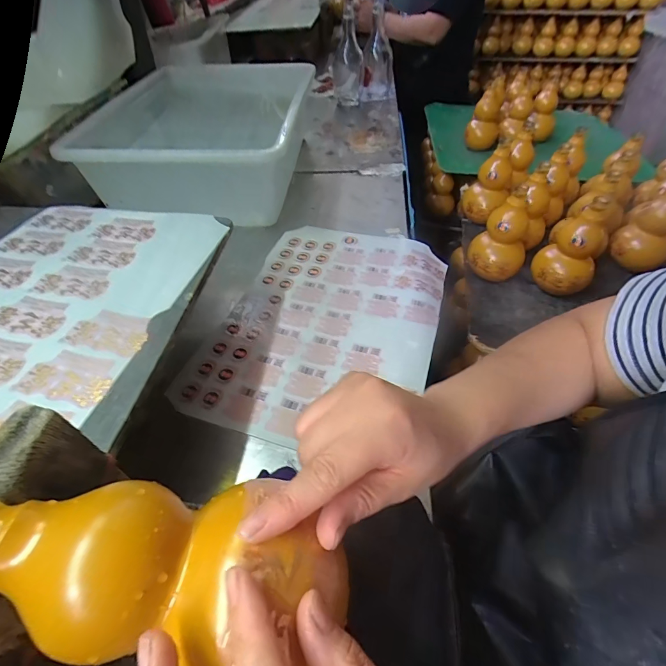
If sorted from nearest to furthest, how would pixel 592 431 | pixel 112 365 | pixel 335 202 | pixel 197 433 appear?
pixel 592 431, pixel 112 365, pixel 197 433, pixel 335 202

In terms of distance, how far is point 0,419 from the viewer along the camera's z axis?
0.911 ft

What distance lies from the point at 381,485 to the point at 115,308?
0.989ft

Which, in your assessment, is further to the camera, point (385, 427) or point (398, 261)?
point (398, 261)

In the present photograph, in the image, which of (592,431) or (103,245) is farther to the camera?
(103,245)

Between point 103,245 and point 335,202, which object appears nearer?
point 103,245

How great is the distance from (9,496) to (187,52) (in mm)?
1080

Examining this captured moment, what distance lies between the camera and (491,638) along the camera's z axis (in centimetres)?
28.5

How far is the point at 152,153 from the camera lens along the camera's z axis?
0.567 metres

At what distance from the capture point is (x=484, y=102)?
101.3cm

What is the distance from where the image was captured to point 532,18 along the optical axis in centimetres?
136.4

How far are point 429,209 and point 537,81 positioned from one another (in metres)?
1.067

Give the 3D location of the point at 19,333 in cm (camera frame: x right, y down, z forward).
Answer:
(-27.8, 0.0, 33.5)

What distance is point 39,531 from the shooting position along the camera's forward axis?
0.163 m

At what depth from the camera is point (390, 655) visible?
0.204 meters

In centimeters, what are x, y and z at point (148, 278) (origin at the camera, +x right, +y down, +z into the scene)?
(-19.0, -5.6, 38.9)

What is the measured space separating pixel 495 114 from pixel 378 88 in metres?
0.338

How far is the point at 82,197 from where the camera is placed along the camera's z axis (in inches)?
25.43

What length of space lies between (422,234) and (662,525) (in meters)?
1.101

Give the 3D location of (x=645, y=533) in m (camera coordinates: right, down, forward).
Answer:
(0.146, 0.093, 0.176)

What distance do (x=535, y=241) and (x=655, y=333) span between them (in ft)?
1.857

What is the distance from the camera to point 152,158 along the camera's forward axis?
56.4 centimetres

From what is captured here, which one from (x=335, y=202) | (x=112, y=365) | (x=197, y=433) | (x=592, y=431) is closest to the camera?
(x=592, y=431)
